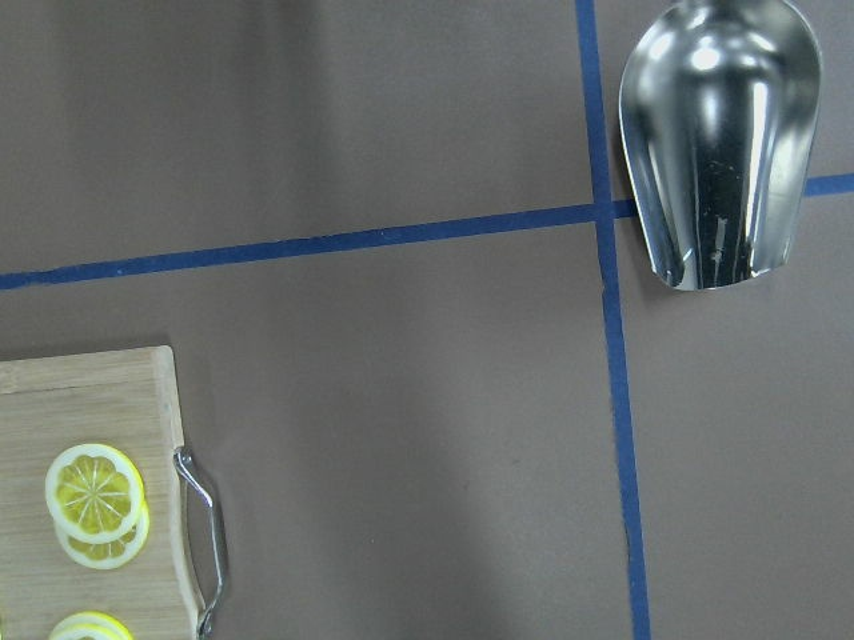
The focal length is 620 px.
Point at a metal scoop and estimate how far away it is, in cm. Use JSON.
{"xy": [722, 79], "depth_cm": 30.9}
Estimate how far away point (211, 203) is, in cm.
36.6
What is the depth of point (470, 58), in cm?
34.8
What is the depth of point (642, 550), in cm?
35.6
